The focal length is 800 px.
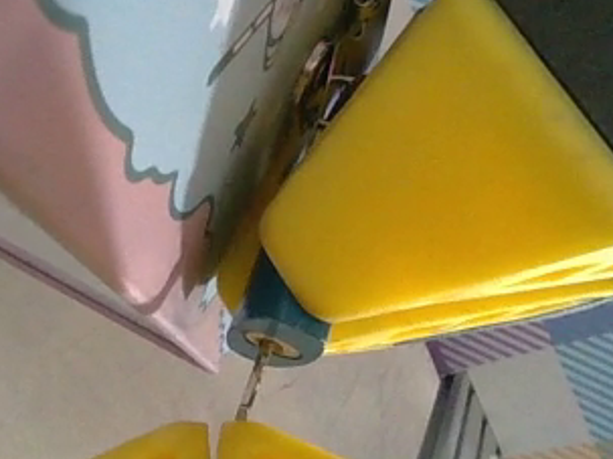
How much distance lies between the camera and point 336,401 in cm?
45.3

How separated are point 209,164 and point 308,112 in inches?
1.14

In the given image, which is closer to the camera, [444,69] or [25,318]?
[444,69]

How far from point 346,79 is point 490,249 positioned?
0.117 feet

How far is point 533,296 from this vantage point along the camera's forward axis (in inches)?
4.35

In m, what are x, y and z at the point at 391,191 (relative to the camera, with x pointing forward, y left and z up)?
(0.090, -0.009, 0.004)

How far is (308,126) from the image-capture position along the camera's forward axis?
4.39 inches

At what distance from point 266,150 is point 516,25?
0.110ft

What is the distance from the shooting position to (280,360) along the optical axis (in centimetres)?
10.4

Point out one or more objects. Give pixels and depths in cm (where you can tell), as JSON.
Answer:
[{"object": "padlock", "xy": [278, 330], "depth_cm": 9.7}, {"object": "key", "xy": [253, 391]}]

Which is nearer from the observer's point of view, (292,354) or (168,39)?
(168,39)

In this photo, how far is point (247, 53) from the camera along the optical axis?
0.257 ft

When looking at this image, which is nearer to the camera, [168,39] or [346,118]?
[168,39]

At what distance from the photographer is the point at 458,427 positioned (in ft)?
2.105

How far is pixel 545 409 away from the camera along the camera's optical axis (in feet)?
2.306

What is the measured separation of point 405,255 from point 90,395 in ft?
0.682

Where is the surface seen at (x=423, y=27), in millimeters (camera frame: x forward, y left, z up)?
(89, -13, 22)

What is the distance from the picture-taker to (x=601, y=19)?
91 millimetres
